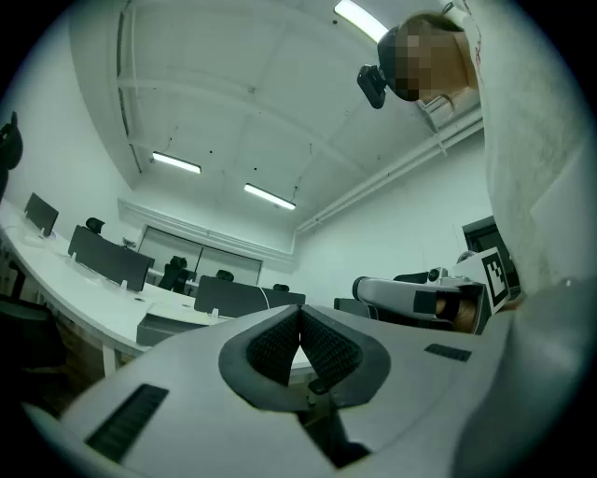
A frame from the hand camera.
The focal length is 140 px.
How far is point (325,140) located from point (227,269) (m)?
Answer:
Roughly 3.84 metres
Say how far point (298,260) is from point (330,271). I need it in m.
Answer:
Roughly 1.45 metres
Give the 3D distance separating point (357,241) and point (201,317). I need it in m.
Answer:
Roughly 2.63 metres
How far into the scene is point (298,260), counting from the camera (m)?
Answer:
Roughly 4.22 metres
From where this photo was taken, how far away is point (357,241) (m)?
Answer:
Roughly 2.58 metres
